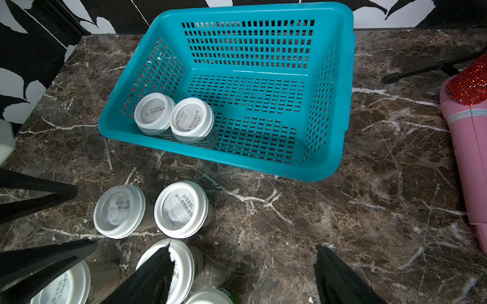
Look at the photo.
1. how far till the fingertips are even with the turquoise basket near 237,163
~11.3 centimeters
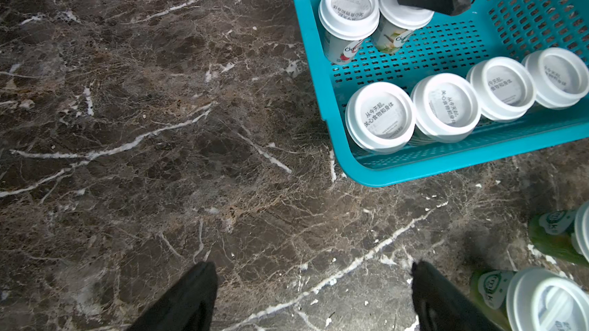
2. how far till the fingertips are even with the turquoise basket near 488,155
~10.9 centimeters
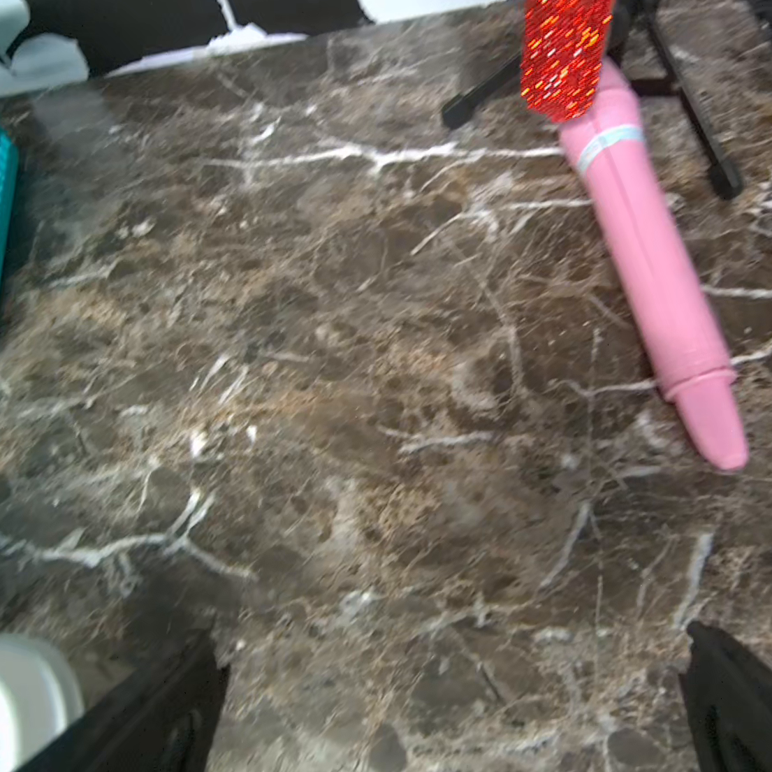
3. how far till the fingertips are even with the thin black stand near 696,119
~24.1 centimeters
